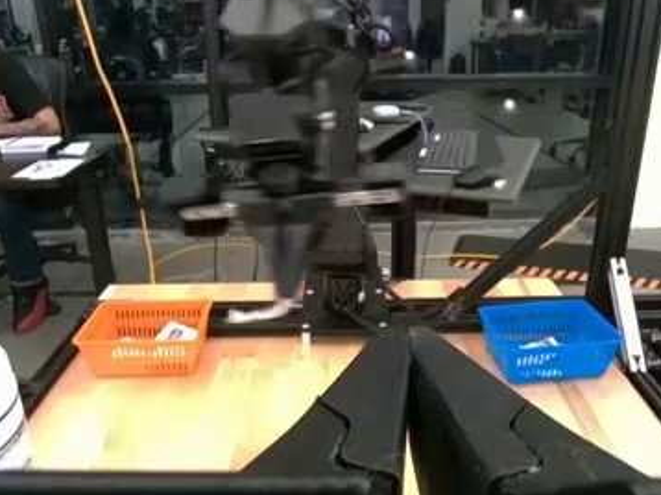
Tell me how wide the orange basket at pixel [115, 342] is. Probably around 15.6 cm.
